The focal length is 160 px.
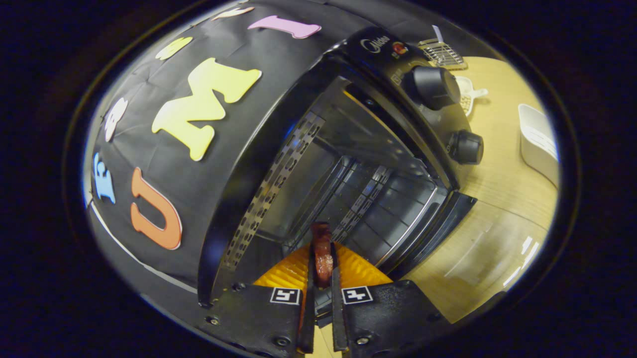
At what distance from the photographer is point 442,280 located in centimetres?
10.8

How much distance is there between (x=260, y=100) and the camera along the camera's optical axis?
370 millimetres

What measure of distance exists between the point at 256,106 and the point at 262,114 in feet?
0.12

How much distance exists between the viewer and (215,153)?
14.70 inches

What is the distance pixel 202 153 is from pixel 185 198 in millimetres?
170

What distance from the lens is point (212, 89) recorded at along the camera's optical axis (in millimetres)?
322

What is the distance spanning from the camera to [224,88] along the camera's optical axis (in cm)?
33.3

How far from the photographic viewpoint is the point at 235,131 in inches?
14.75

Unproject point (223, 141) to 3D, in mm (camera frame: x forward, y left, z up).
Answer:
(372, 273, 139)

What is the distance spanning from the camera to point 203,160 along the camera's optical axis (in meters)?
0.37

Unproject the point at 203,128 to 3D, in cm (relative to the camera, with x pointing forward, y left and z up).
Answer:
(34.8, 34.3, 18.9)

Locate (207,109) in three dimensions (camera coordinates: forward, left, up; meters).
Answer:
(0.336, 0.341, 0.259)

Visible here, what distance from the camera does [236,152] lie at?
0.39 meters

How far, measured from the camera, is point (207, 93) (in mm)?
321

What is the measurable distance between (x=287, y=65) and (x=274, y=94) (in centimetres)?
12.8
